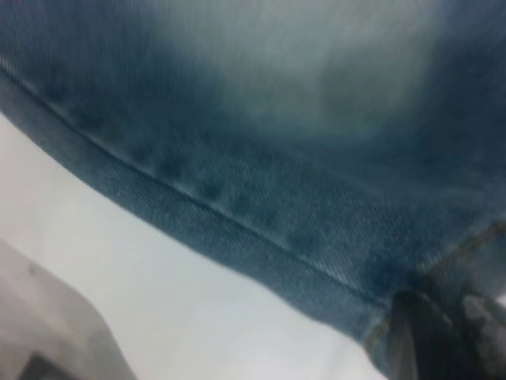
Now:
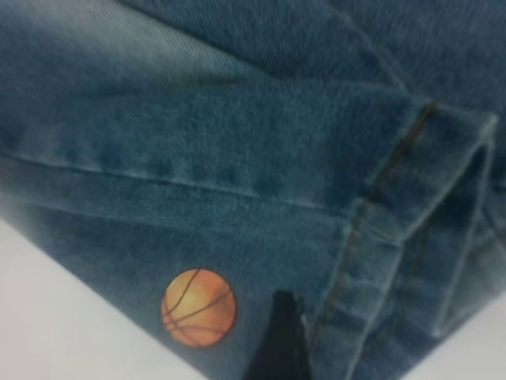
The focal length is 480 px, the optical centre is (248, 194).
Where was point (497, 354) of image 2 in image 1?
out of view
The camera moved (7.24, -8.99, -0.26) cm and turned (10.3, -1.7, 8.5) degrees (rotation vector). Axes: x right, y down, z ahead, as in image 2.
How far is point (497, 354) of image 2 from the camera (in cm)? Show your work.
Match in image 1: out of view, so can't triangulate
Depth ~ 20.5 cm
